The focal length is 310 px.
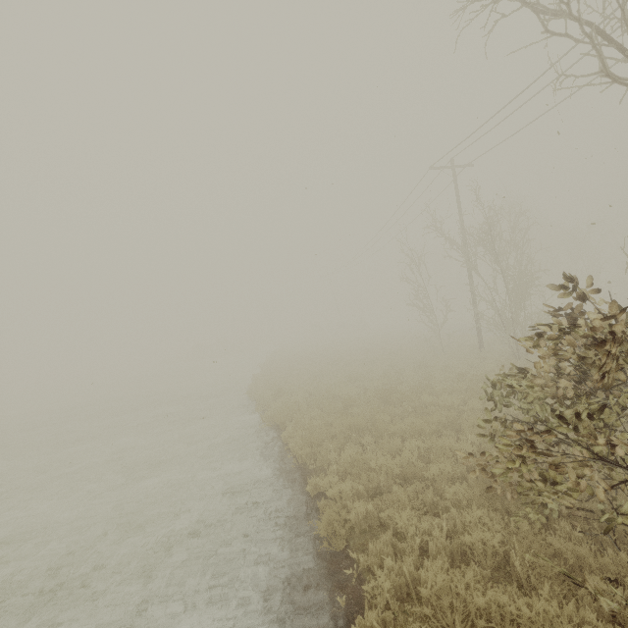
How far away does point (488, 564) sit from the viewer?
444 cm

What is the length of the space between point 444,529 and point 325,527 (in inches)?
75.4

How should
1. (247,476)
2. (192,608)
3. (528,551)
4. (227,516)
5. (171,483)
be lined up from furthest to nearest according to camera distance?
(171,483) > (247,476) > (227,516) > (192,608) > (528,551)

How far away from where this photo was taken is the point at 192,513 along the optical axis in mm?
7574

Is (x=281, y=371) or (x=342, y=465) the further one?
(x=281, y=371)

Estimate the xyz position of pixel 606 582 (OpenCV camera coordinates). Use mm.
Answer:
(3422, 3135, 3668)

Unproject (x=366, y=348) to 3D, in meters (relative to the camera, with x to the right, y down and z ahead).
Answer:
(4.96, 3.29, 29.69)

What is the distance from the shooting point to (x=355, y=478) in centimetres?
706

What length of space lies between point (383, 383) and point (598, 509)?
10624mm

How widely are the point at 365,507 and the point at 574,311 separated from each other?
184 inches

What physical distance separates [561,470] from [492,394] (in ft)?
5.69

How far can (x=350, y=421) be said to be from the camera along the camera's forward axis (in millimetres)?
9734

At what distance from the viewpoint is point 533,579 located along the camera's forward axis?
3.80 m

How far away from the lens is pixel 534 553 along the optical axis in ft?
13.8

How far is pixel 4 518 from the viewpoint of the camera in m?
8.91

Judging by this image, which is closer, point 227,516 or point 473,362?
point 227,516

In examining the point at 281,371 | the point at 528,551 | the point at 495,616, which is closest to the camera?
the point at 495,616

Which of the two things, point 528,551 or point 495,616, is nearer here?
point 495,616

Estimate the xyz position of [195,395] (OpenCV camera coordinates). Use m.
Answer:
(-8.17, 5.66, 21.69)

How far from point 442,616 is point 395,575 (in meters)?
0.76
